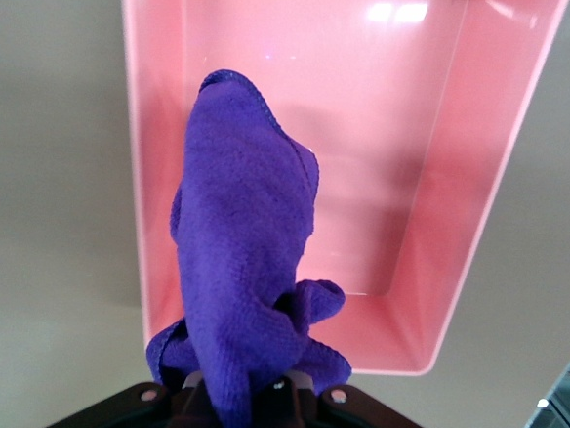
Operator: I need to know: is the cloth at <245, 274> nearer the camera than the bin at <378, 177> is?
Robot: yes
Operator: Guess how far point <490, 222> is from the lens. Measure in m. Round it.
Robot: 0.38
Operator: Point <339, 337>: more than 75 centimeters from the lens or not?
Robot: no
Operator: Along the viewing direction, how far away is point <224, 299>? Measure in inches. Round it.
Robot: 4
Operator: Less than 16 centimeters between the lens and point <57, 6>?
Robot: no
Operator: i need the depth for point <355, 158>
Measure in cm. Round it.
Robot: 35
